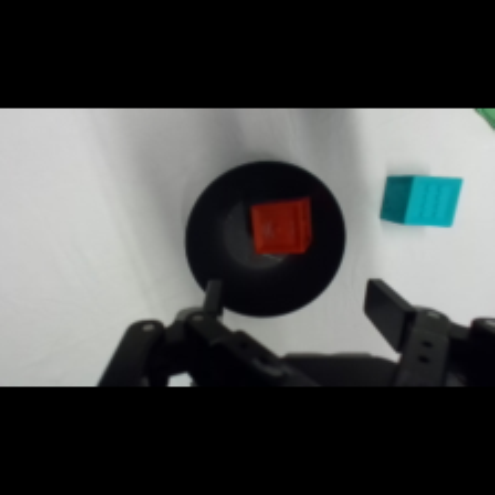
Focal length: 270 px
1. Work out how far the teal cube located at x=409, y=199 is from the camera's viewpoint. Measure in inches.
Approx. 11.5 inches
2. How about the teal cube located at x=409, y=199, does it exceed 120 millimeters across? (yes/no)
No
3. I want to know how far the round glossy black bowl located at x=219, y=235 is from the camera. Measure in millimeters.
Approx. 335 millimeters
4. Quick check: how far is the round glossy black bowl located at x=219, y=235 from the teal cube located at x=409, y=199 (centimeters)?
Approx. 22.0 centimeters
